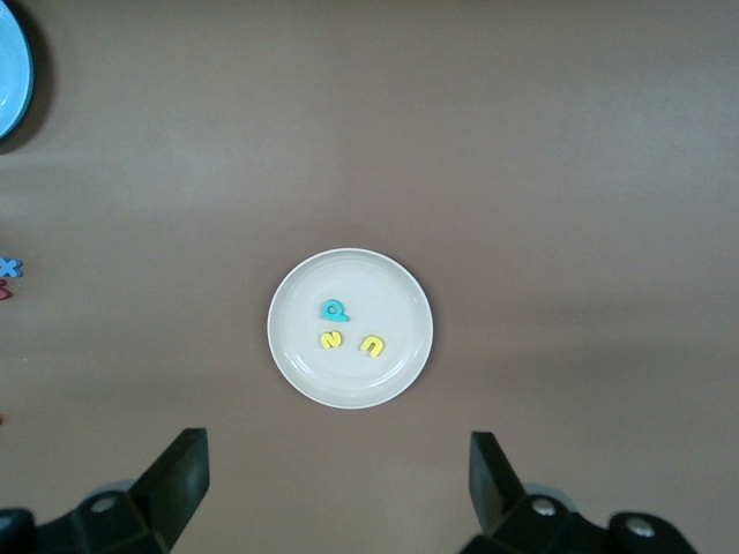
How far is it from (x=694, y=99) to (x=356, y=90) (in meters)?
0.388

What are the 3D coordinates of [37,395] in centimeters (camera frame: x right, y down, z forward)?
(-44.6, 15.5, 58.9)

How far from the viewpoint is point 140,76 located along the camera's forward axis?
527mm

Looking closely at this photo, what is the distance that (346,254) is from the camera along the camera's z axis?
529 millimetres

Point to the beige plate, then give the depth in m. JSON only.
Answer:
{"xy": [297, 360], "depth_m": 0.557}

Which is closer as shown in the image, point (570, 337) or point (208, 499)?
point (570, 337)

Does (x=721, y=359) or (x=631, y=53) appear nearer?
(x=631, y=53)

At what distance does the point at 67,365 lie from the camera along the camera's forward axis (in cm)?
58.2

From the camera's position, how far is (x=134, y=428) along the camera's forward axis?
0.590m

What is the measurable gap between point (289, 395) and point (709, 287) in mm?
535

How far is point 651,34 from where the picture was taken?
0.499 metres

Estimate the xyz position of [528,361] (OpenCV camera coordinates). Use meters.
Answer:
(0.194, 0.104, 0.556)

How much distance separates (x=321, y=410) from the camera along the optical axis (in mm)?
577

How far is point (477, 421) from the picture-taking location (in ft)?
1.869

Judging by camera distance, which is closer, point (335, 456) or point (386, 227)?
point (386, 227)

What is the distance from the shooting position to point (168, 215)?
1.801 feet

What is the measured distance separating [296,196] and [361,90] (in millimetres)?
146

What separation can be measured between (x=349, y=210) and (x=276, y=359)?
20.1cm
